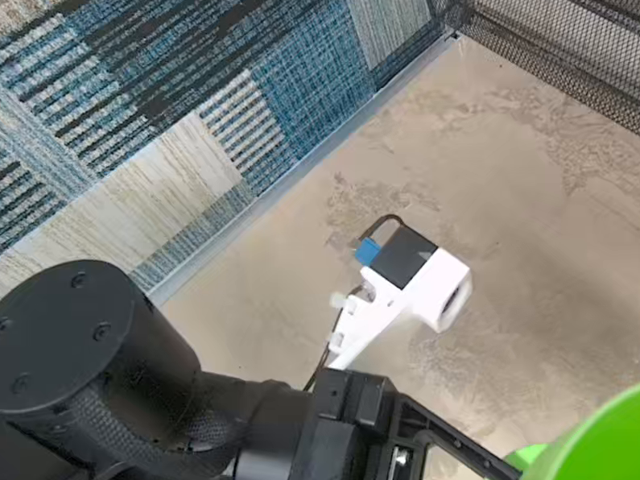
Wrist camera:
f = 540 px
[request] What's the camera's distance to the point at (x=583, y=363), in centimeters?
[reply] 42.7 cm
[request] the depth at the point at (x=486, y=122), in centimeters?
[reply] 59.5 cm
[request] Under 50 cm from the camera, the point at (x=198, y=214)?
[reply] nope
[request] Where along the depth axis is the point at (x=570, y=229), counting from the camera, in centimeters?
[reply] 49.2 cm
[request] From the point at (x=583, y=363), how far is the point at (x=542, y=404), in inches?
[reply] 1.9 in
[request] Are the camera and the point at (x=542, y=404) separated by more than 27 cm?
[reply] yep
